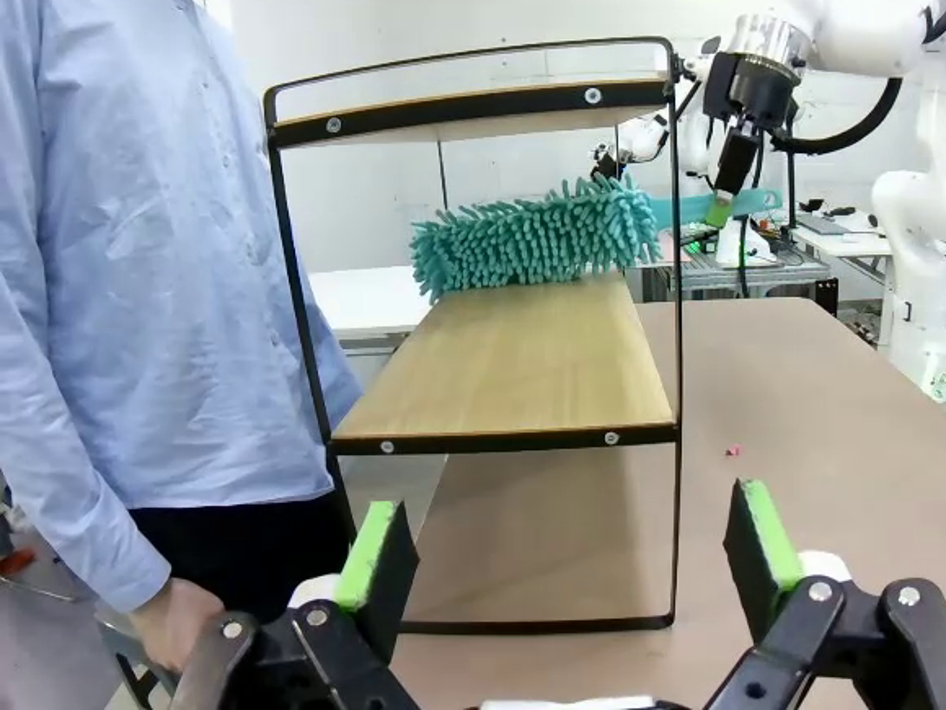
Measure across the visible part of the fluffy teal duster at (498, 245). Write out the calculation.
Physical span ≈ 27.9 cm
Endpoints: (412, 264), (653, 213)
Span in pixels = √((653 − 412)² + (264 − 213)²) = 246 px
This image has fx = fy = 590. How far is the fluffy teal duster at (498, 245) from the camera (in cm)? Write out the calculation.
Depth = focal length × physical span / span in pixels = 590 × 27.9 / 246 = 66.9 cm
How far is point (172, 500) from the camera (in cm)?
40.8
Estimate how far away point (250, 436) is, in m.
0.47
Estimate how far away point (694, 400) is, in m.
0.70
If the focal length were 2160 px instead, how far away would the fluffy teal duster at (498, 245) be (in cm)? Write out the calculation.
Depth = focal length × physical span / span in pixels = 2160 × 27.9 / 246 = 245.0 cm
